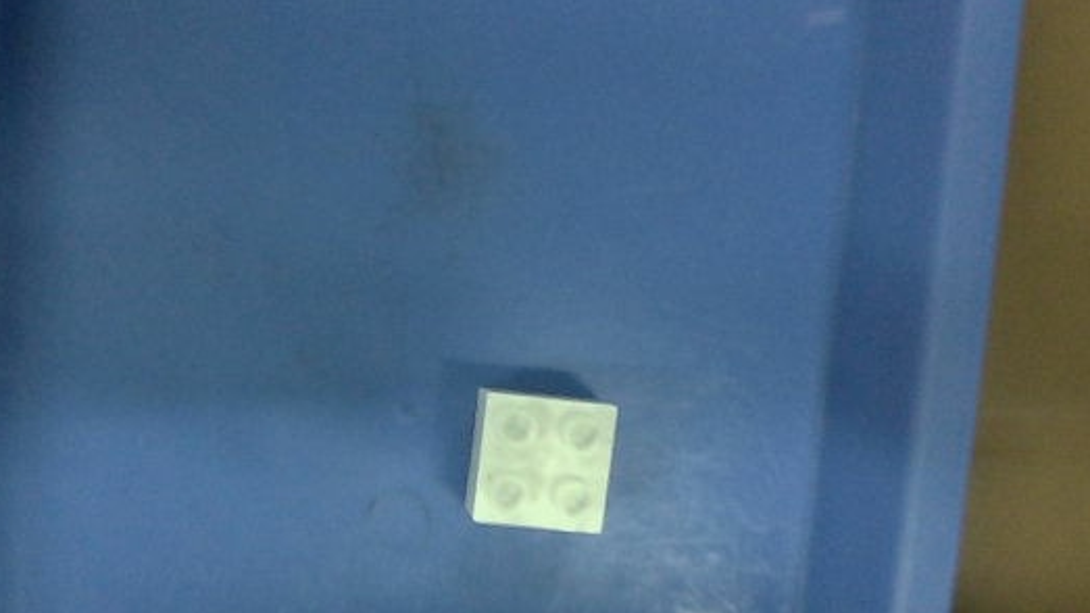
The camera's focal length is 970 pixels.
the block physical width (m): 0.034
